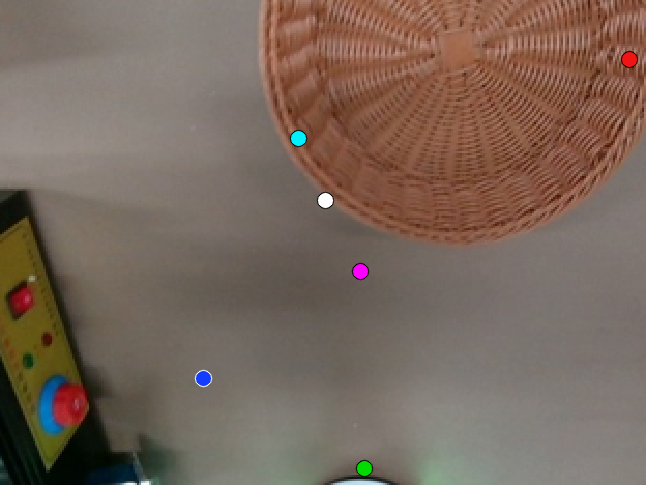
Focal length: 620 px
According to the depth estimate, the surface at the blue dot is sixty-seven centimetres from the camera.
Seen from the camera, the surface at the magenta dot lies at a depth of fifty-nine centimetres.
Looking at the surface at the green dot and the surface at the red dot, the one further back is the surface at the green dot.
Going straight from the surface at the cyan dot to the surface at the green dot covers forty-one centimetres.
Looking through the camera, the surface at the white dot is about fifty-seven centimetres away.
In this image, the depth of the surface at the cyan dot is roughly forty-nine centimetres.
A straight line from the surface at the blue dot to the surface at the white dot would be twenty-five centimetres long.
